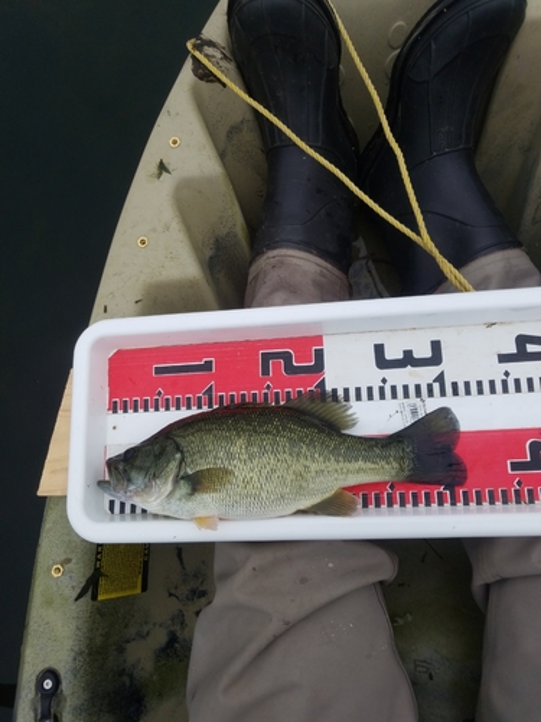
Prompt: Could you tell me the width of the fish at (277, 461)? Use a full sentence.
Response: Edge to edge, the fish at (277, 461) spans 9.4 cm.

Prompt: How much length does the fish at (277, 461) have? Use a full sentence.
Response: Along its longest axis, the fish at (277, 461) measures 30.6 cm.

Prompt: So which is further, the wooden strip at (58, 451) or the fish at (277, 461)? Use a full sentence.
Response: For the wooden strip at (58, 451) versus the fish at (277, 461), the deeper object is the wooden strip.

